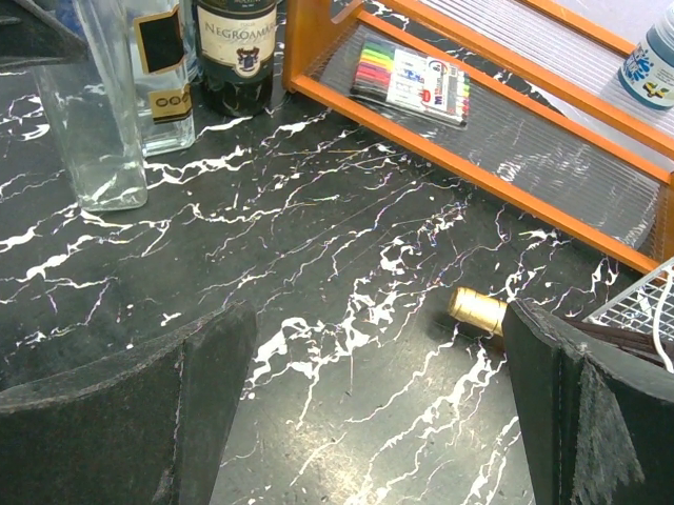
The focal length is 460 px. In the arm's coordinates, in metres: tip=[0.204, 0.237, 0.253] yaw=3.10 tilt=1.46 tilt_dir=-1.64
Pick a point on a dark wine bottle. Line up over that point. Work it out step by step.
Dark wine bottle: pixel (237, 21)
Going straight down, the gripper lands at: (313, 450)
Gap right in the image ≈ -0.108 m
Gap up in the image ≈ 0.319 m
Image right, in the arm's axes = (cos(yaw), sin(yaw)) = (cos(3.10), sin(3.10)) = (-0.999, 0.042)
Image up, in the arm's axes = (-sin(yaw), cos(yaw)) = (-0.042, -0.999)
Move = gap right × image right + gap up × image up = -0.108 × (-0.999, 0.042) + 0.319 × (-0.042, -0.999) = (0.094, -0.323) m
New position = tip + move = (0.204, 0.237) + (0.094, -0.323) = (0.298, -0.086) m
Length of the move = √(0.094² + (-0.323)²) = 0.336 m
Lined up to begin with (within 0.02 m)? 0.336 ≥ 0.02, so no
